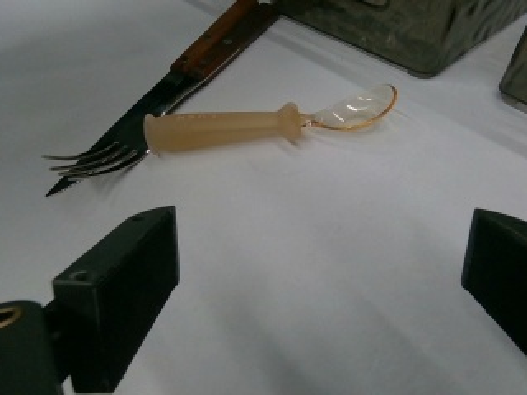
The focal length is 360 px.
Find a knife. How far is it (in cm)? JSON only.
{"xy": [249, 17], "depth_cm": 25.8}
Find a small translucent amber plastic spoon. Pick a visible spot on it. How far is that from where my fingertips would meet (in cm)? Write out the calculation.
Where the fingertips would meet: pixel (313, 218), depth ≈ 11.2 cm
Small translucent amber plastic spoon: pixel (177, 132), depth ≈ 18.1 cm
Ahead = object depth - fingertip depth = 18.1 - 11.2 = 6.9 cm
Right of the fingertips ≈ -6.3 cm
Down from the fingertips ≈ -3.9 cm
Total distance = sqrt(ahead^2 + right^2 + down^2) = sqrt(6.9^2 + (-6.3)^2 + (-3.9)^2) = 10.1 cm
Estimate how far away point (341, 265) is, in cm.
14.1
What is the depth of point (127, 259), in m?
0.068
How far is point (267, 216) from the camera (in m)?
0.159
